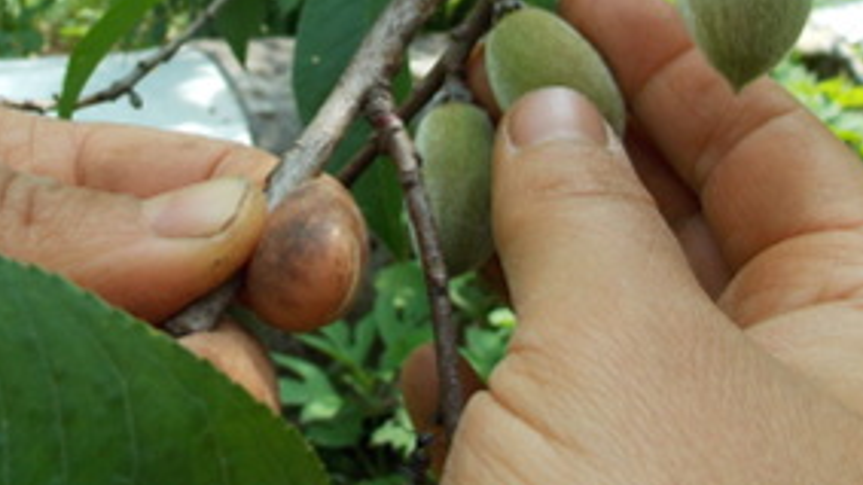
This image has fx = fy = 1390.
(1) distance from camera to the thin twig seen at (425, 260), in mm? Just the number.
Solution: 186
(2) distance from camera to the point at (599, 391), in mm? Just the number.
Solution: 180
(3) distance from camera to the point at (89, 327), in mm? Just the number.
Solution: 151
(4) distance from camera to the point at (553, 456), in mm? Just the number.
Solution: 177
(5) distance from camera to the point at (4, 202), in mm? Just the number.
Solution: 219
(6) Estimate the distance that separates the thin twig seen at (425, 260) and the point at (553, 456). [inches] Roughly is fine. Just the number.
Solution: 1
